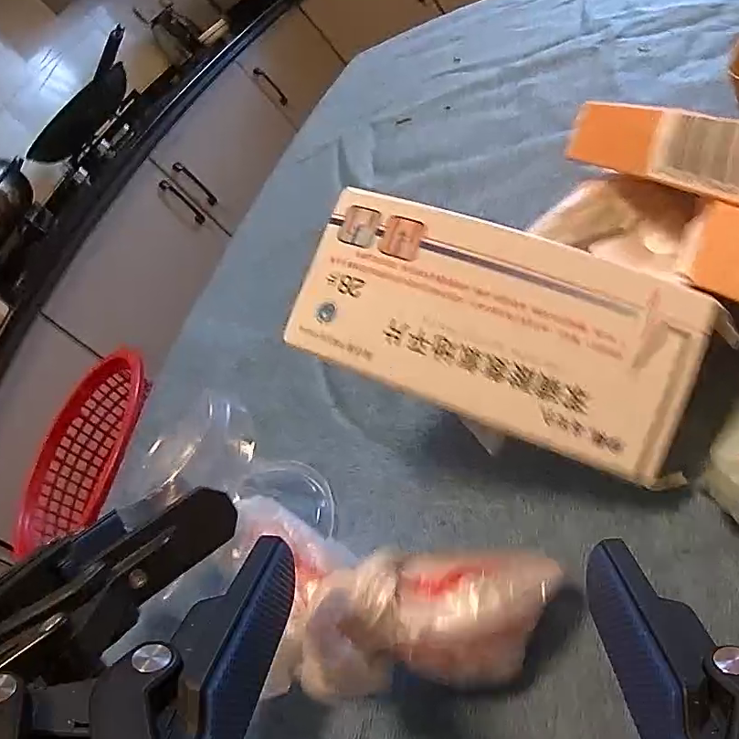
<question>Were the small printed box located at x=547, y=343 exchanged with an item placed at the very middle of the picture, in which direction, left or right, would the small printed box located at x=547, y=343 be carried?</question>
<answer>Left</answer>
<question>Panning which way, left or right, would be sensible if you want the basket located at x=80, y=455 centred in the shot?</question>
<answer>Left</answer>
